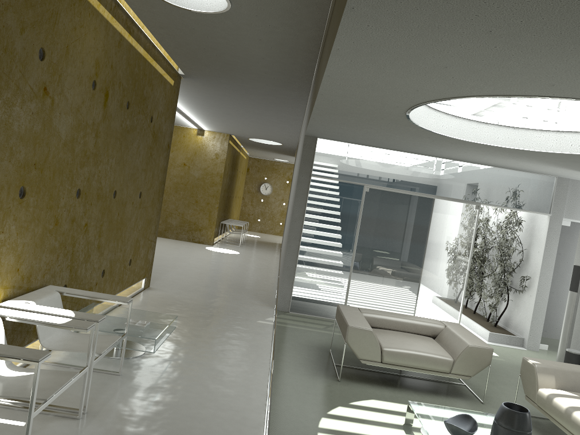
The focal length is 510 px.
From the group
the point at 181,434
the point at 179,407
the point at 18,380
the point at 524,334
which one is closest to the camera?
the point at 18,380

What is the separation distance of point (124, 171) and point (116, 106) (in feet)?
2.83

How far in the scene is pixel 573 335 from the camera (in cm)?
670

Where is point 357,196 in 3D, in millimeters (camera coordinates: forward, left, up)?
(7726, -1032, 322)

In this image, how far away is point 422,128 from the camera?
17.9 feet

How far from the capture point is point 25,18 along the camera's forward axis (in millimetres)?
3358

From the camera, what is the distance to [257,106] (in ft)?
30.7

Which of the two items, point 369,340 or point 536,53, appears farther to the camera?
point 369,340

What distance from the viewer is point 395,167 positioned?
772cm

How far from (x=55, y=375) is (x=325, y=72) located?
2.81 metres

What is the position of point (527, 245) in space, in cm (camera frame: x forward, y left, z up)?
(833, -389, -46)

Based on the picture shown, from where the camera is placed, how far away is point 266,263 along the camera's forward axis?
506 inches

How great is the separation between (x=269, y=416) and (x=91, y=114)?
10.2 ft

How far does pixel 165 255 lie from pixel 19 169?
802 centimetres

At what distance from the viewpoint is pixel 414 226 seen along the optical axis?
7711 mm

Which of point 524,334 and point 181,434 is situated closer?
point 181,434

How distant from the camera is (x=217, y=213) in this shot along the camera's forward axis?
48.8 feet

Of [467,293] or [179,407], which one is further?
[467,293]

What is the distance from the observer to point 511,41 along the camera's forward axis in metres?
2.64

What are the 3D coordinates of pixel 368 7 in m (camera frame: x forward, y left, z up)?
(2.50, -0.39, 1.03)

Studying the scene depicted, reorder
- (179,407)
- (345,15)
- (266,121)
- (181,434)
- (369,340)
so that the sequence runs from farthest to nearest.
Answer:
(266,121) > (369,340) > (179,407) > (181,434) > (345,15)

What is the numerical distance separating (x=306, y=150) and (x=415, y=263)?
2384mm

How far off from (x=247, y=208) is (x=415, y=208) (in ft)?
51.1
